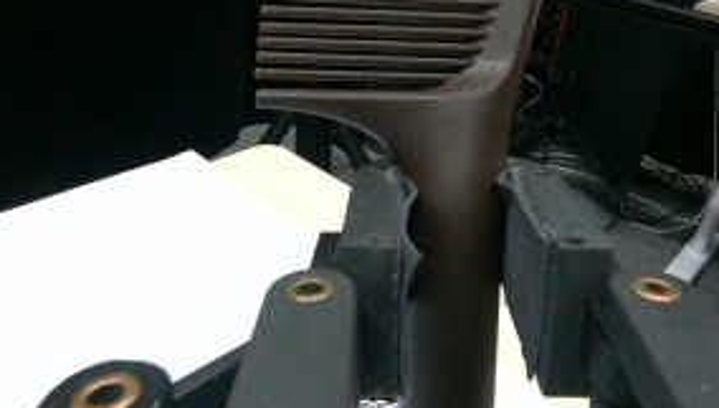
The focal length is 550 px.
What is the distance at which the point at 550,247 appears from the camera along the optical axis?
0.225 ft

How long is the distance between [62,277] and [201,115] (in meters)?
0.393

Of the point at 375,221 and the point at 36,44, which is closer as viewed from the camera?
the point at 375,221

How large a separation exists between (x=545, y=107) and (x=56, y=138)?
5.400ft

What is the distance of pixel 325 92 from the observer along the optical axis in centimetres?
8.5

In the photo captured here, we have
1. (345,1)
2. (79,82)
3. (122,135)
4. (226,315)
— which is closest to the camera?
(345,1)

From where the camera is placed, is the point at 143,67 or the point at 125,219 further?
the point at 143,67

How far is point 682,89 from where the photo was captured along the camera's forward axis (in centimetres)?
153.9

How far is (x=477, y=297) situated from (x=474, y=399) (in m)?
0.018

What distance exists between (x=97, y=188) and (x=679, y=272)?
1388 millimetres

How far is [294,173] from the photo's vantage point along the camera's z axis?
0.547 metres

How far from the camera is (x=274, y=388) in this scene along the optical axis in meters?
0.054

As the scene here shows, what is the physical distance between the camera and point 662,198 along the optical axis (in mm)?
1703

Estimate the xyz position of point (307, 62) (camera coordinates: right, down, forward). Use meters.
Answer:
(-0.008, -0.022, 0.084)

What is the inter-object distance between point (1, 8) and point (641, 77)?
1404mm

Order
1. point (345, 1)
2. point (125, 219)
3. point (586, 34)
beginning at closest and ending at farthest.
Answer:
point (345, 1) → point (125, 219) → point (586, 34)

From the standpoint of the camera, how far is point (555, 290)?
0.070 metres

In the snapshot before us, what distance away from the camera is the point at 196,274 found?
1.352ft

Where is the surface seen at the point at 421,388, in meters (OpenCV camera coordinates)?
(0.011, 0.031, 0.094)

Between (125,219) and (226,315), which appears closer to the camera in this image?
(226,315)

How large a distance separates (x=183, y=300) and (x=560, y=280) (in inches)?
14.00

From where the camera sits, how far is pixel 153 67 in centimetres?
68.1

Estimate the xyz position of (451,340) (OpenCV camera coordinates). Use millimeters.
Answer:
(15, 23, 92)
